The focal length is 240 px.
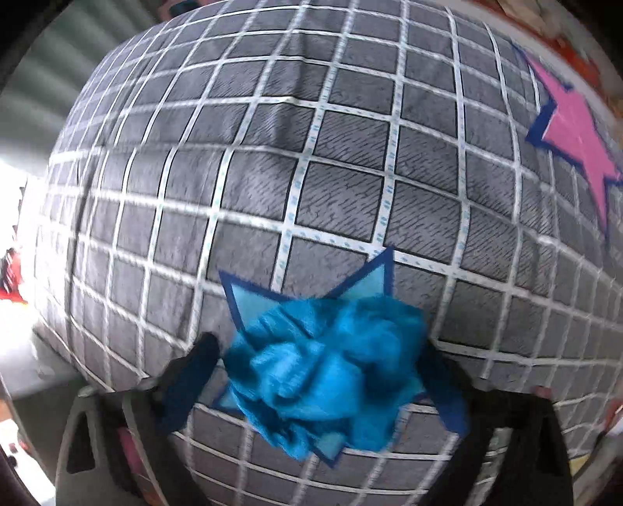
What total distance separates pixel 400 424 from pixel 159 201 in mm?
204

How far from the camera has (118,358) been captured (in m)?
0.130

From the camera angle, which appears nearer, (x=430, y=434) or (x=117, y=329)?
(x=430, y=434)

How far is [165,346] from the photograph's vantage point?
12.7 centimetres

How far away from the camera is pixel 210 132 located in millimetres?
126

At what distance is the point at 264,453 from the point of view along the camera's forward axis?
120 mm

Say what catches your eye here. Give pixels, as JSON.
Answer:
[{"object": "crumpled blue cloth", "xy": [331, 370]}]

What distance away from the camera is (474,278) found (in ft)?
0.364

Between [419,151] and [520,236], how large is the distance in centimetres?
8.3

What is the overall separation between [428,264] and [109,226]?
219 mm

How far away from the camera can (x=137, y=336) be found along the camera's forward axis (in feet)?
0.423

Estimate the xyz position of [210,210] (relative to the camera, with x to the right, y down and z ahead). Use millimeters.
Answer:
(-59, -32, 125)

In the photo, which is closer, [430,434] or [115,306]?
[430,434]

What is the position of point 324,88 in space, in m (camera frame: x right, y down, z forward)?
(0.007, -0.111, 0.120)

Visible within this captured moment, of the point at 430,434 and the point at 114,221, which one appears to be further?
the point at 114,221

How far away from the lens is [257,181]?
0.123 metres

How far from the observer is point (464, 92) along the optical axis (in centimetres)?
11.1

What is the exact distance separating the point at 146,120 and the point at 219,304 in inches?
6.45
